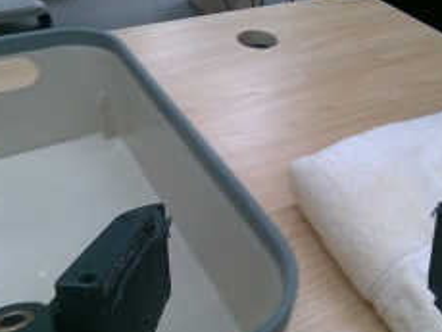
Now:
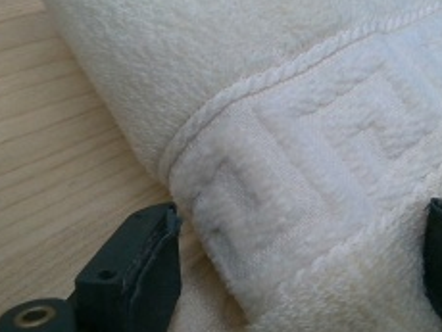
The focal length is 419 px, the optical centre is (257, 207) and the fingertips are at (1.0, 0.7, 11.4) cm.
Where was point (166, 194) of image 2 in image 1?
[367, 304]
